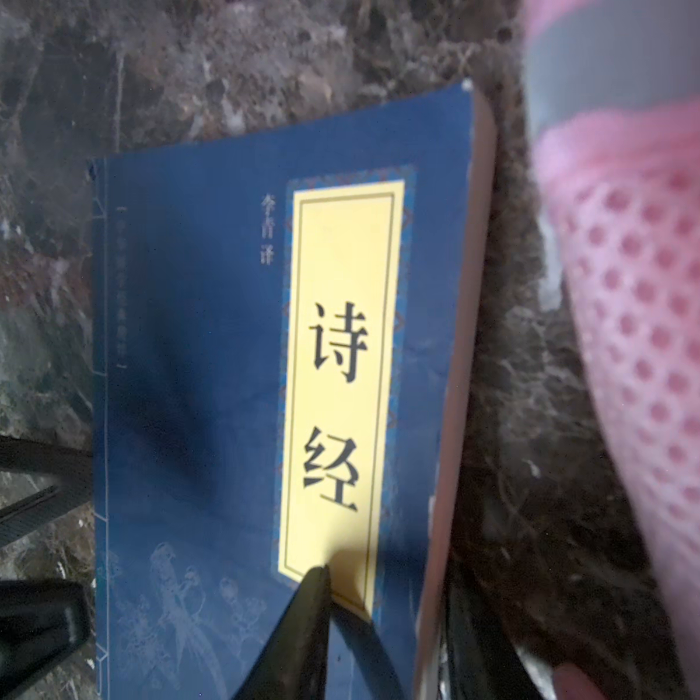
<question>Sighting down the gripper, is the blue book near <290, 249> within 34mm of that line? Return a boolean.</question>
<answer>False</answer>
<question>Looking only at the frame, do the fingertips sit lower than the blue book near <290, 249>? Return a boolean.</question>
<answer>True.</answer>
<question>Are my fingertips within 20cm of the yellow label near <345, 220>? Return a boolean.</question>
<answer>True</answer>
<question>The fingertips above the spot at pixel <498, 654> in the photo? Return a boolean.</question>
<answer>True.</answer>
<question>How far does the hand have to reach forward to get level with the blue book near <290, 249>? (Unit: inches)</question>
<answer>Approximately 1.4in.</answer>
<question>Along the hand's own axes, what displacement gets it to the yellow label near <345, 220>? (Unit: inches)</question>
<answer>0.3in left, then 2.9in up, then 1.2in forward.</answer>
